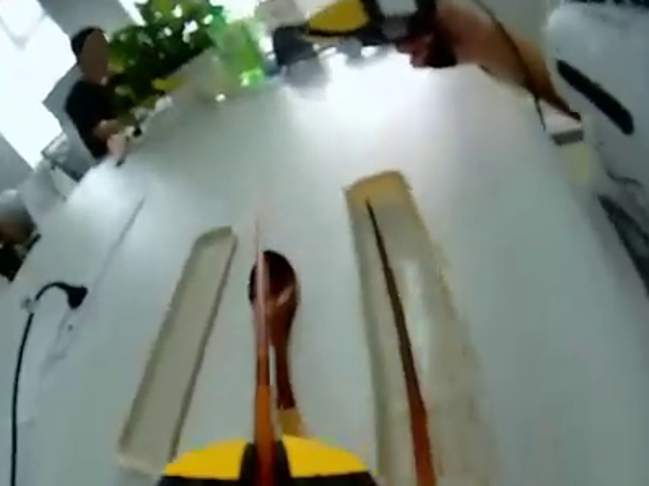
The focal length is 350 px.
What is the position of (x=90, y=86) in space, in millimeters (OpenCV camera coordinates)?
(-1080, -822, 1245)

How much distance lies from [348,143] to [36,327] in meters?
0.558

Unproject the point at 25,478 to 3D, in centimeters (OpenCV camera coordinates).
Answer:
(-32.3, 25.3, 19.2)

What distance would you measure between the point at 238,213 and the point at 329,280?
161 millimetres

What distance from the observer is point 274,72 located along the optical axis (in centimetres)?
74.6

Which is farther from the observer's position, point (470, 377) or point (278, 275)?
point (278, 275)

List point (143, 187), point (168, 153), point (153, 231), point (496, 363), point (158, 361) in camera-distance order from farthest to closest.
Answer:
point (168, 153) > point (143, 187) > point (153, 231) > point (158, 361) > point (496, 363)

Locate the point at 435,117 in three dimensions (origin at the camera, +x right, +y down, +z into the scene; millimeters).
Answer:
(130, -145, 358)

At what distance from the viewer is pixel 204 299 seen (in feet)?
0.936

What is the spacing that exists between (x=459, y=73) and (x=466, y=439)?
0.464m

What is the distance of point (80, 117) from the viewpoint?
4.121ft

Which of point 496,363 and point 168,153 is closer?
point 496,363

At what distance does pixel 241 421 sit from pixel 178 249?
0.234 m

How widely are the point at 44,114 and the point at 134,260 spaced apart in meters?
3.610

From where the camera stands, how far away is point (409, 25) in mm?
284

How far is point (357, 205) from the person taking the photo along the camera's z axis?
278 mm

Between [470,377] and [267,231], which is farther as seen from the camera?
[267,231]

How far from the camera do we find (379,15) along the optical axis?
265 millimetres

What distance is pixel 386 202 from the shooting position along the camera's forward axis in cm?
28.1

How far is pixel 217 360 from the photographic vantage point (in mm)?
233

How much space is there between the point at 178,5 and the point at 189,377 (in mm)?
891

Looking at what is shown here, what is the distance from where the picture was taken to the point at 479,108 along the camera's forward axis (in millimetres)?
345

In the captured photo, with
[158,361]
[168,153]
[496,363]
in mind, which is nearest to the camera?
[496,363]
